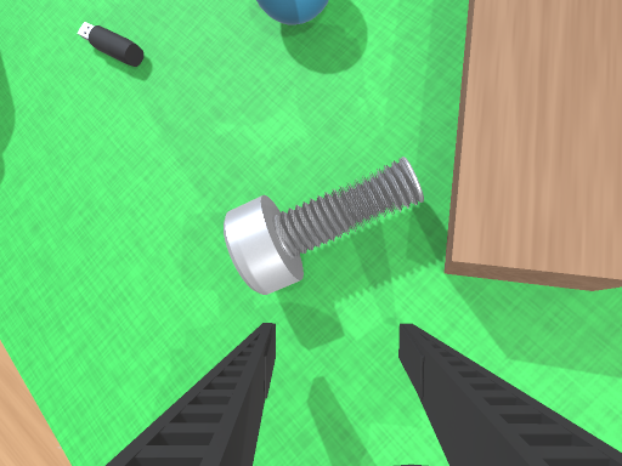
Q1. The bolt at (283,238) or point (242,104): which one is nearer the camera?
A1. the bolt at (283,238)

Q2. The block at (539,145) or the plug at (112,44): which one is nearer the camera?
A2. the block

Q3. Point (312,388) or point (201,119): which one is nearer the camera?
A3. point (312,388)

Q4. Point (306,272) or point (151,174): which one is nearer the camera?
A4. point (306,272)

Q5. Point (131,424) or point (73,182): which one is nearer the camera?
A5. point (131,424)

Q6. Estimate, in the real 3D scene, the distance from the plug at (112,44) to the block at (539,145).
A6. about 8.5 in

